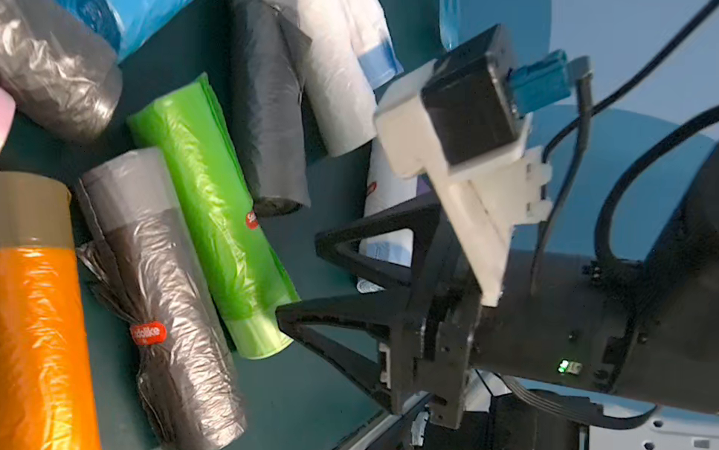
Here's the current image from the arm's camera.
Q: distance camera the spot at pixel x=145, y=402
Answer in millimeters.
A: Around 240mm.
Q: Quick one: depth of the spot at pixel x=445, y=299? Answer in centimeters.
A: Around 23.9cm.
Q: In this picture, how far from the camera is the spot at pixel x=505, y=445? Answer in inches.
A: Around 17.4in.
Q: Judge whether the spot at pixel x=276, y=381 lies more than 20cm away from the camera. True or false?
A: True.
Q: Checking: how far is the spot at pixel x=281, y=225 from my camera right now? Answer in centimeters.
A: Around 37.4cm.
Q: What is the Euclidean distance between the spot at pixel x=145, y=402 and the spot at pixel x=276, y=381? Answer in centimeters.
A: Around 11.6cm.
